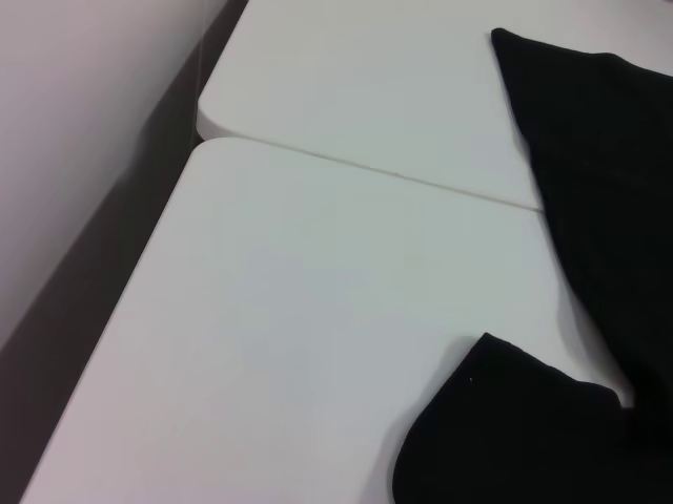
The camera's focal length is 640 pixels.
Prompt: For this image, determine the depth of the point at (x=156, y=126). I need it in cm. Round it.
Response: I'd say 45 centimeters.

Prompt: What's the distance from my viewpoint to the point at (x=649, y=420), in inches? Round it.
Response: Close to 12 inches.

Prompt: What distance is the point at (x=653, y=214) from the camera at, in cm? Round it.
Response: 44 centimeters from the camera.

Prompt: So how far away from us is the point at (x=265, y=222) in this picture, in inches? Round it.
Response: The point at (x=265, y=222) sits about 14 inches away.

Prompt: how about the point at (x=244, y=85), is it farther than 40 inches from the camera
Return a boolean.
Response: false

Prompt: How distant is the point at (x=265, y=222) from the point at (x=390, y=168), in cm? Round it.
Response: 10 centimeters or so.

